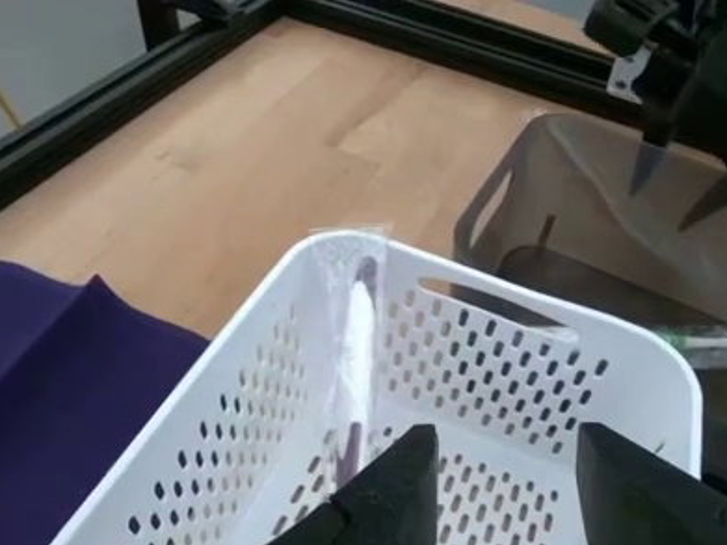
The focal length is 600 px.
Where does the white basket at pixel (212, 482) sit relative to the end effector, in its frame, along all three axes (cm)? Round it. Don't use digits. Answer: nine centimetres to the left / six centimetres down / seven centimetres forward
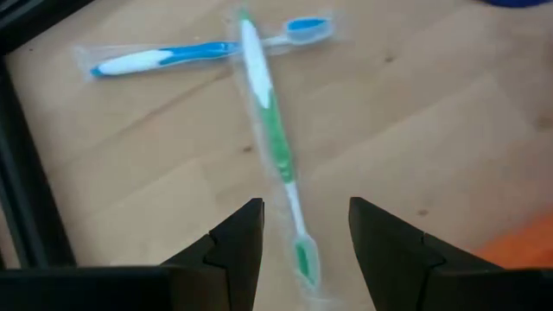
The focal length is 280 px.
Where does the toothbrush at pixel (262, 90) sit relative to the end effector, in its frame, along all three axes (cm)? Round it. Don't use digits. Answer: two centimetres to the left / four centimetres up / eight centimetres forward
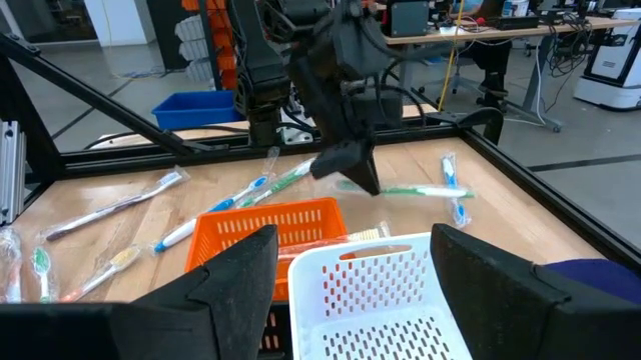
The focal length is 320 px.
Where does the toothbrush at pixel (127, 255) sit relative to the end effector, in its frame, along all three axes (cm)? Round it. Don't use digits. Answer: twenty-four centimetres to the left / sixteen centimetres down / twenty-two centimetres forward
